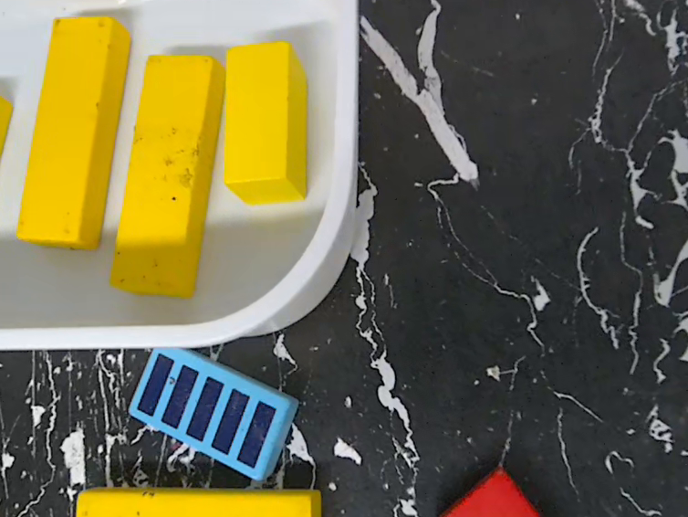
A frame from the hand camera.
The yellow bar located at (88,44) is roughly 3.2 centimeters across.
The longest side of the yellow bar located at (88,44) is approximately 9.1 centimeters.
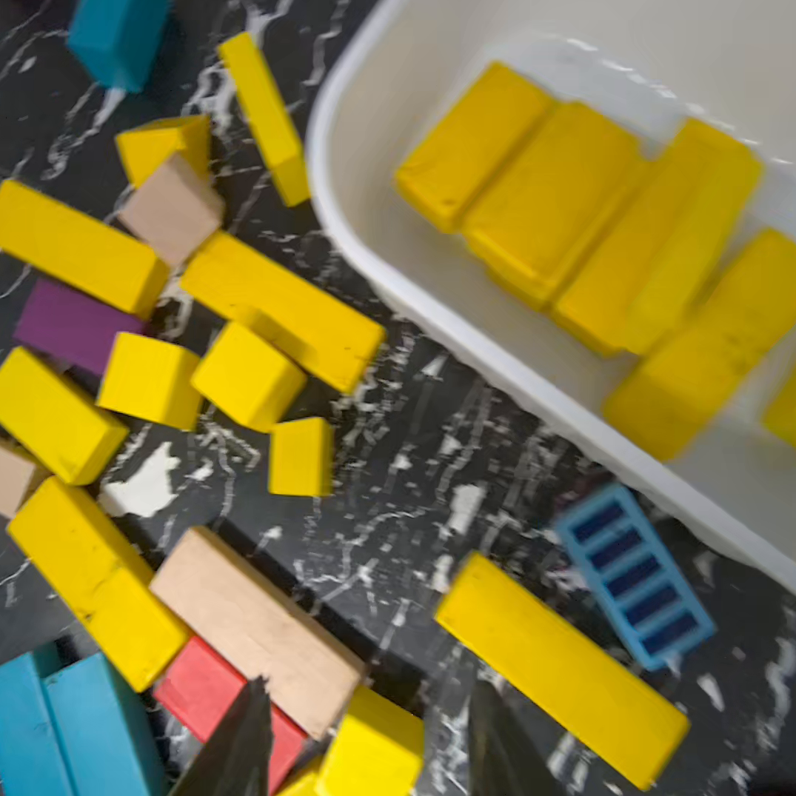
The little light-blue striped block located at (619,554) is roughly 3.1 centimeters across.
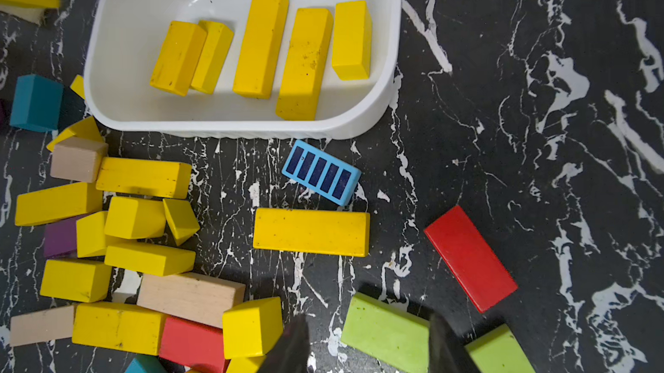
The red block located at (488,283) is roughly 2.9 centimeters across.
